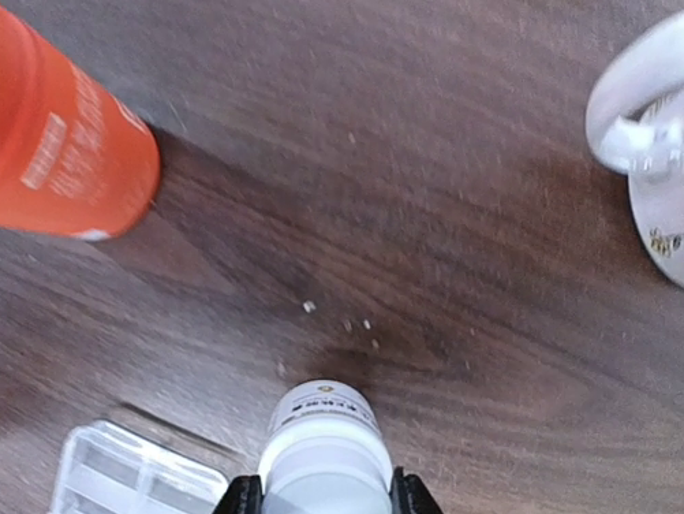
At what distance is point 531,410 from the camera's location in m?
0.168

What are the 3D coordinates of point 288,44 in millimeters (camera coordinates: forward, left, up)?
(169, 20, 84)

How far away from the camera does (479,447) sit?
6.55 inches

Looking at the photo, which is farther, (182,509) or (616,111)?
(182,509)

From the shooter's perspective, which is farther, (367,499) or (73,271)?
(73,271)

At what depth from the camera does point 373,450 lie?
0.095 meters

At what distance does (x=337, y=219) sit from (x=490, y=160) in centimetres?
6.4

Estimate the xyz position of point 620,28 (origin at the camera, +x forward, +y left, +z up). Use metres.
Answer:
(0.176, -0.135, 0.108)

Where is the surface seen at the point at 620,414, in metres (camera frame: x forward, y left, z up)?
(0.169, -0.122, -0.069)

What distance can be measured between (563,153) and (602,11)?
3.24 inches

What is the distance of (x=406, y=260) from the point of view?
168mm

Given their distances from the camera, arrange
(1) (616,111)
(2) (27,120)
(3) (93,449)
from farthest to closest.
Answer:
(3) (93,449), (1) (616,111), (2) (27,120)

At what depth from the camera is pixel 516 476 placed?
16.7 centimetres

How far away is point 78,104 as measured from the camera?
10.0cm

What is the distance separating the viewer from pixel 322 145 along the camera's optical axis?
0.552 ft

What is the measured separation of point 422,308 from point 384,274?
19mm

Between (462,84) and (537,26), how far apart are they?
0.050 meters

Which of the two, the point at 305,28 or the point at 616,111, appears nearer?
the point at 616,111

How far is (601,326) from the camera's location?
170 mm

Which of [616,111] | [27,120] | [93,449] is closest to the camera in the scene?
[27,120]

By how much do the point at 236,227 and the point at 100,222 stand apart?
0.050 metres

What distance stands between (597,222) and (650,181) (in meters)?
0.030

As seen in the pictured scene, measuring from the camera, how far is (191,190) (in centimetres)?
16.6
